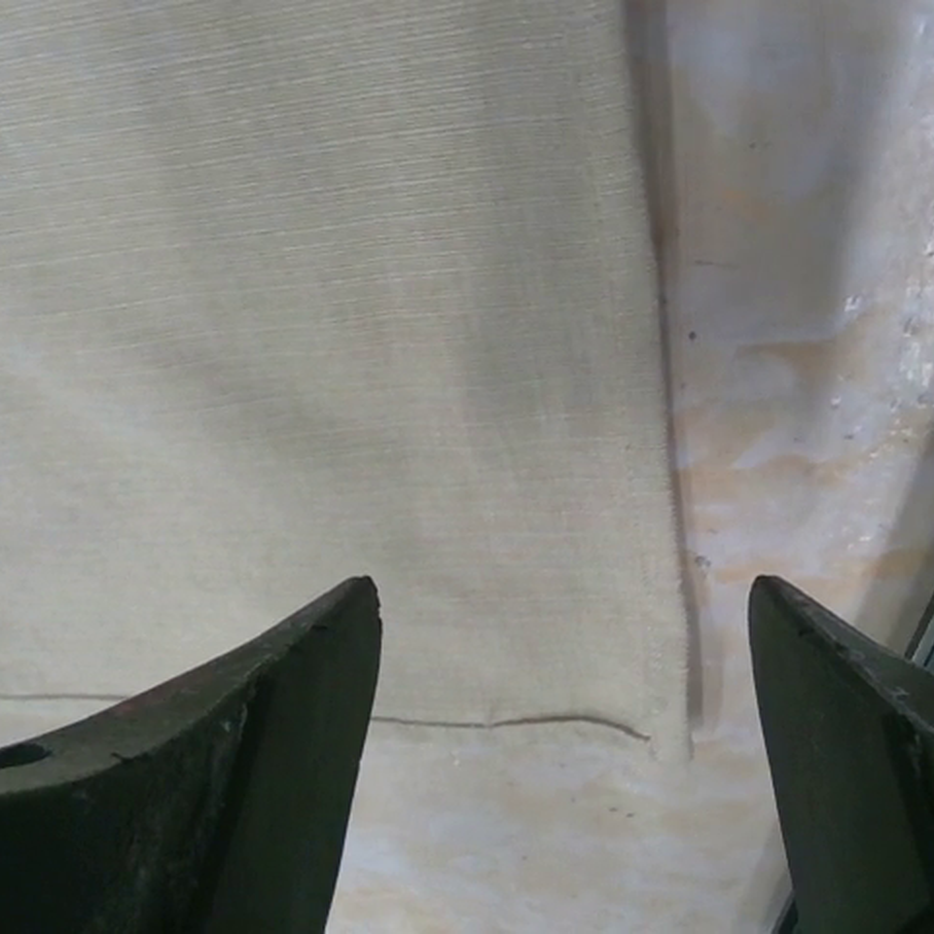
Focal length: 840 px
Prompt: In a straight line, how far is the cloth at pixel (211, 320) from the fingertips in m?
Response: 0.097

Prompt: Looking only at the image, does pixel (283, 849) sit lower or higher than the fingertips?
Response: lower

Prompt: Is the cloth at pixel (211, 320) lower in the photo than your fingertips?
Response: no

